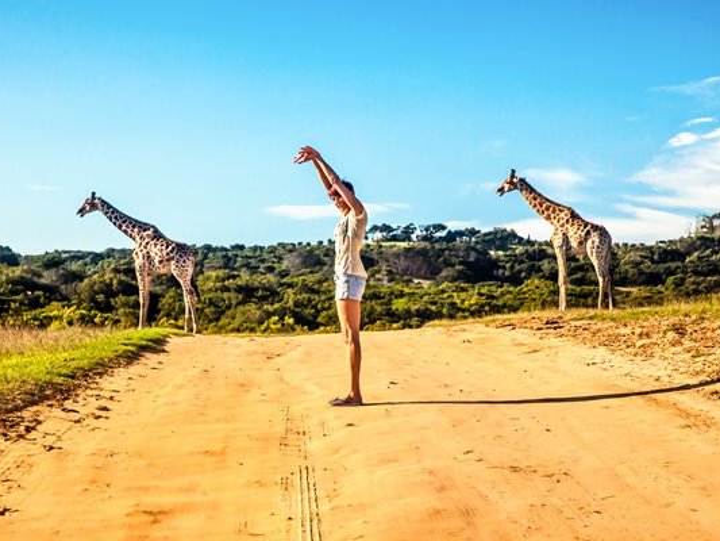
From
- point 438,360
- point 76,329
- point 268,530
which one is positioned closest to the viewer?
point 268,530

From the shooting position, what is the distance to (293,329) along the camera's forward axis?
25553mm

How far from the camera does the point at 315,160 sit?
822 centimetres

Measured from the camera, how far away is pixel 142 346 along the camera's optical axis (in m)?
13.7

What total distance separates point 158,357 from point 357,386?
5.68 m

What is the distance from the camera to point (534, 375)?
9.88 metres

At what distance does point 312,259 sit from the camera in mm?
55868

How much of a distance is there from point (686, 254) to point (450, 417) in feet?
138

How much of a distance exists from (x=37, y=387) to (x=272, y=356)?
16.7 ft

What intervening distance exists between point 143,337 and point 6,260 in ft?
175

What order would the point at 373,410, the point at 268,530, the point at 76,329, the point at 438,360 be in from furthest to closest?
the point at 76,329 → the point at 438,360 → the point at 373,410 → the point at 268,530

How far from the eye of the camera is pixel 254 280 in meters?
38.6

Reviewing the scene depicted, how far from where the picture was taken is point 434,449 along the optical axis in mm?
6192

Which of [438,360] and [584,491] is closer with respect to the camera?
[584,491]

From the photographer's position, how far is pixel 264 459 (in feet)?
20.1

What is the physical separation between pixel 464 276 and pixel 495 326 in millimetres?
31235

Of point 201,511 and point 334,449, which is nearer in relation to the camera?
point 201,511

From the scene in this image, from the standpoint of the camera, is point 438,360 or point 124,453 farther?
point 438,360

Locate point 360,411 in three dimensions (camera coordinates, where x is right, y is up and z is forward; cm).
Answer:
(0, -130, 772)

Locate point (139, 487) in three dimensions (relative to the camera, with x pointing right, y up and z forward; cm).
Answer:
(-142, -140, 537)

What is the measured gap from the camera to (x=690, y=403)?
7710 mm

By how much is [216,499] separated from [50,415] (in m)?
3.04

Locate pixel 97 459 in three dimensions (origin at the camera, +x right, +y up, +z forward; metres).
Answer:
(-1.90, -1.37, 6.04)
